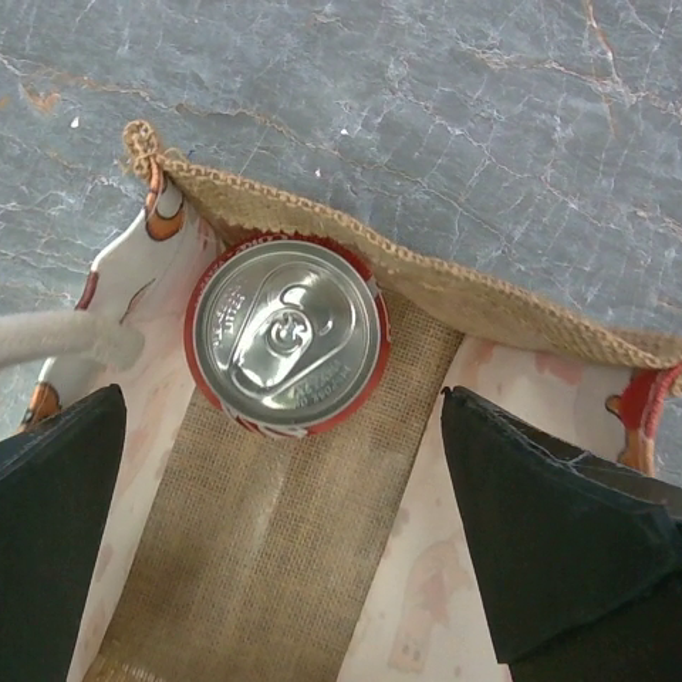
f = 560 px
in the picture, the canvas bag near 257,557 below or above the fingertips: below
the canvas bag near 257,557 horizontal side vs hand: left
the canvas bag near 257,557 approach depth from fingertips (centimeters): 0.8
